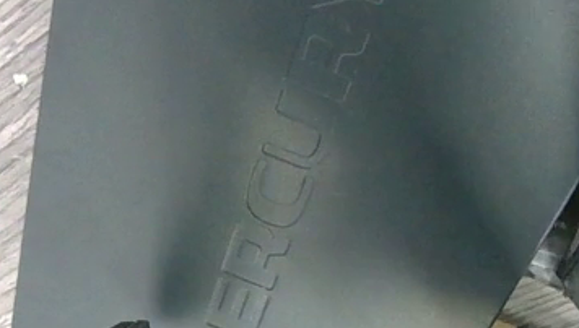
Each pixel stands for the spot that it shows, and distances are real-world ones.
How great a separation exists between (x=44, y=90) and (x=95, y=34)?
1.7 centimetres

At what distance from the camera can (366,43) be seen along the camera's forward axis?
122 mm

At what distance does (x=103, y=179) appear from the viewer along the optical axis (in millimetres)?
146

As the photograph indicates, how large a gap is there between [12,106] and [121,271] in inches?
1.97

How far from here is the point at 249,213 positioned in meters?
0.141

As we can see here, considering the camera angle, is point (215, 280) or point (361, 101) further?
point (215, 280)

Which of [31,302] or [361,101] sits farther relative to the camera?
[31,302]

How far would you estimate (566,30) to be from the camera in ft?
0.371

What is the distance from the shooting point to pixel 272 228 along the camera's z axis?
14.1 centimetres

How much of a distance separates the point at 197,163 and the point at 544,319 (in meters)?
0.090

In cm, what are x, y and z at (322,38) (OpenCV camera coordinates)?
(0.6, -2.1, 12.4)

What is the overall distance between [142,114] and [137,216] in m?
0.023

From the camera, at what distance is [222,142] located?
0.448 ft

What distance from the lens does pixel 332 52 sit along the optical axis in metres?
0.125

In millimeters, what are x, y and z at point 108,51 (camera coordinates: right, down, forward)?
(-33, -20, 135)

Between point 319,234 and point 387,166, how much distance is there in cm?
2.0

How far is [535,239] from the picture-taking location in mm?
128

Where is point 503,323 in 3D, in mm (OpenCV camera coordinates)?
(52, 39, 164)

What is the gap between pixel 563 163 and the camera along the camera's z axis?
0.121 meters

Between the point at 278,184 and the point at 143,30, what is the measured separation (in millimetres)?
37

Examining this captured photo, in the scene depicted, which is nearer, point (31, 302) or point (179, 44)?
point (179, 44)
